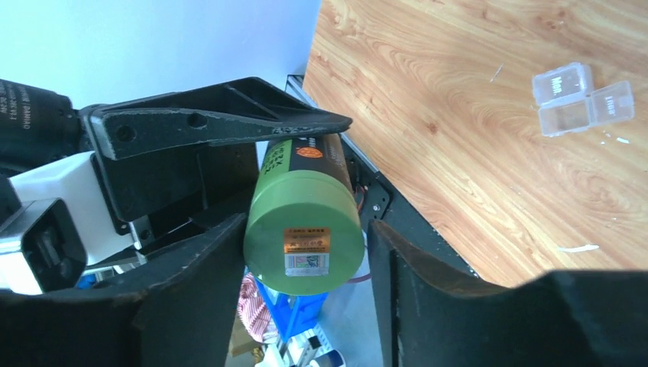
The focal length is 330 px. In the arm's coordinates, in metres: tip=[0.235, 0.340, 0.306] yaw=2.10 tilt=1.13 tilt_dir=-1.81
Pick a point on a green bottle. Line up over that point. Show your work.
Green bottle: pixel (304, 241)
Spot straight below the gripper: (579, 164)
Offset right in the image ≈ 0.015 m (as if seen from straight overhead; perspective puts the point's pixel left of the landing spot)
Offset up in the image ≈ -0.002 m
Image right, in the arm's axes = (cos(yaw), sin(yaw)) = (cos(2.10), sin(2.10)) = (-0.505, 0.863)
Image up, in the arm's axes = (-sin(yaw), cos(yaw)) = (-0.863, -0.505)
Move = offset right × image right + offset up × image up = 0.015 × (-0.505, 0.863) + (-0.002) × (-0.863, -0.505) = (-0.006, 0.014) m
Goal = tip + move = (0.235, 0.340) + (-0.006, 0.014) = (0.229, 0.354) m
Distance to move = √((-0.006)² + 0.014²) = 0.015 m
Lined up to begin with (within 0.02 m)? 0.015 < 0.02, so yes
